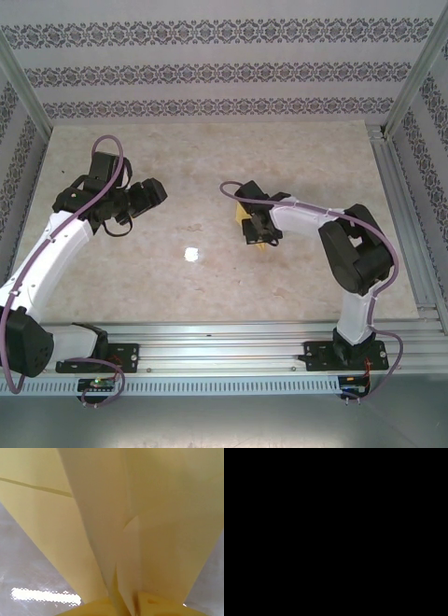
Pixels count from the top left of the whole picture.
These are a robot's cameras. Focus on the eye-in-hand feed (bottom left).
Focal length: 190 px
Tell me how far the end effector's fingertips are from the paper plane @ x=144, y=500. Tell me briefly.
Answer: Distance from the claw tips to the paper plane @ x=144, y=500 is estimated at 0.050 meters.
